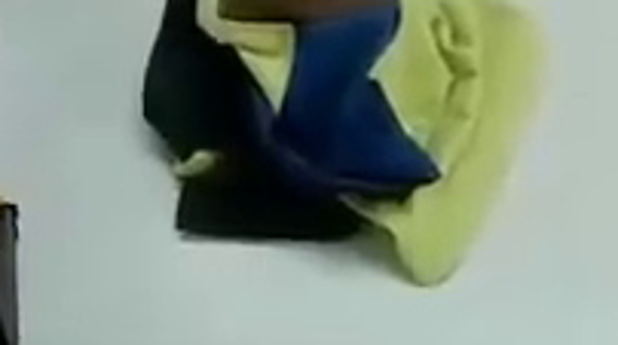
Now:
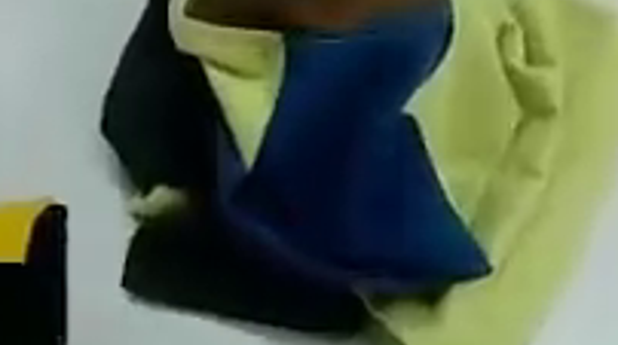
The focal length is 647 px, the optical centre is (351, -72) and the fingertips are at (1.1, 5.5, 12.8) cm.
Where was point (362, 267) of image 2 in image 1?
[355, 176]
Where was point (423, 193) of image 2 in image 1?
[389, 128]
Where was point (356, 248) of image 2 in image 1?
[350, 163]
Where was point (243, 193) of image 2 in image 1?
[276, 131]
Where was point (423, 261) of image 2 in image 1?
[395, 170]
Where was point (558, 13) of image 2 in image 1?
[475, 9]
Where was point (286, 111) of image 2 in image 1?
[298, 74]
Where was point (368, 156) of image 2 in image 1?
[350, 104]
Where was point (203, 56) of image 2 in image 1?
[236, 43]
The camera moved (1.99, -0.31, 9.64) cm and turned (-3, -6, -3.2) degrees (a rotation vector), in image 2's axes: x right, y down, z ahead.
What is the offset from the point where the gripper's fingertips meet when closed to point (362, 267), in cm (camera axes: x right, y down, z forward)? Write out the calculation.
In image 1: (355, 176)
Lens distortion: too large to triangulate
Depth ≈ 16.0 cm
Right of the camera ≈ 0.3 cm
Down from the camera ≈ 9.3 cm
Offset = (right, down, depth) - fingertips = (0.3, 9.3, 16.0) - (1.1, 5.5, 12.8) = (-0.8, 3.8, 3.2) cm
Would closing now pinch that exact spot? no
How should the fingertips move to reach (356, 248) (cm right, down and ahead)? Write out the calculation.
In image 1: (350, 163)
Lens distortion: too large to triangulate
Depth ≈ 16.1 cm
Right of the camera ≈ 0.1 cm
Down from the camera ≈ 8.8 cm
Offset = (right, down, depth) - fingertips = (0.1, 8.8, 16.1) - (1.1, 5.5, 12.8) = (-1.0, 3.3, 3.3) cm
Would closing now pinch that exact spot? no
